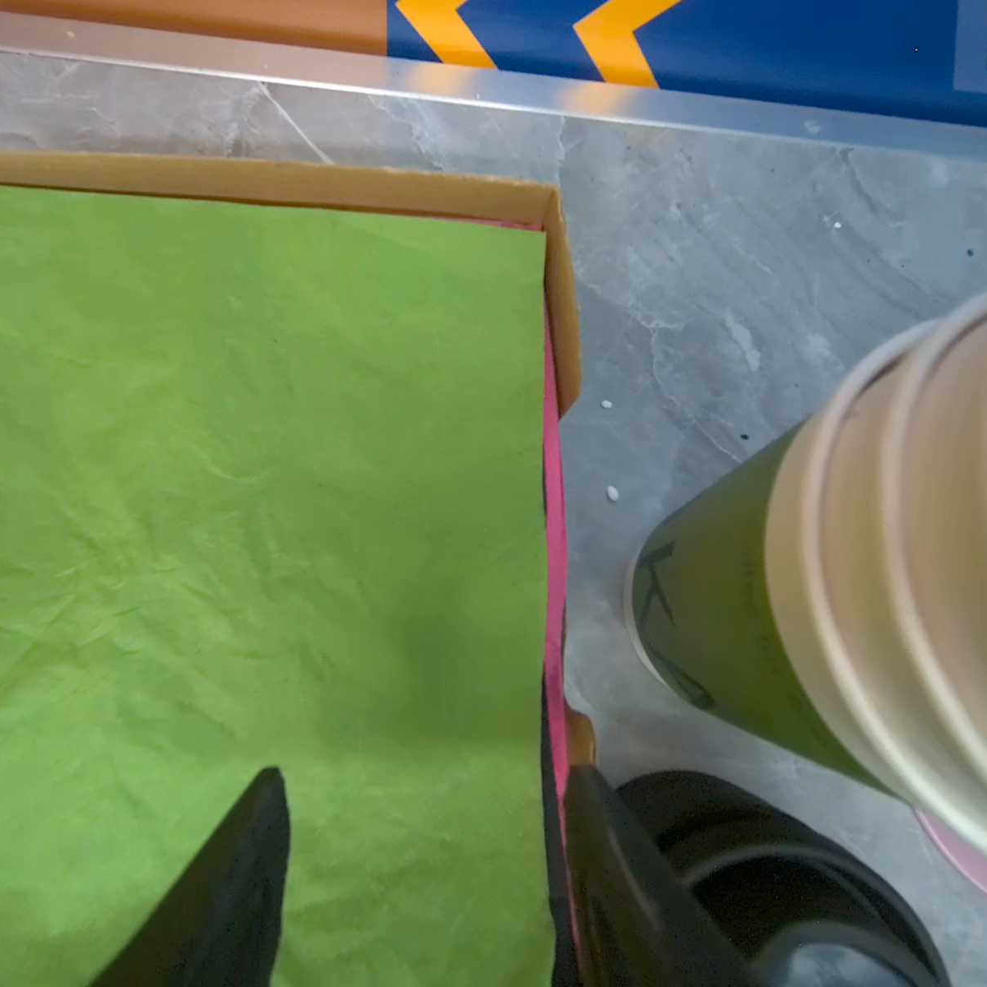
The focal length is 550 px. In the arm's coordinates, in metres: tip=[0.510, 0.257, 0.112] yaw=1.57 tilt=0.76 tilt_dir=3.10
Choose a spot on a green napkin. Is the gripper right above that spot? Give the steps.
Green napkin: pixel (151, 549)
Spot straight below the gripper: (423, 752)
Gap right in the image: about -0.075 m
Gap up in the image: about 0.047 m
Image right, in the arm's axes = (cos(yaw), sin(yaw)) = (cos(1.57), sin(1.57)) = (0.001, 1.000)
Image up, in the arm's axes = (-sin(yaw), cos(yaw)) = (-1.000, 0.001)
Move = gap right * image right + gap up * image up = -0.075 * (0.001, 1.000) + 0.047 * (-1.000, 0.001) = (-0.047, -0.075) m
Goal = tip + move = (0.510, 0.257) + (-0.047, -0.075) = (0.463, 0.182) m
Length of the move = sqrt((-0.047)^2 + (-0.075)^2) = 0.089 m
Lined up (within 0.02 m)? 0.089 >= 0.02, so no
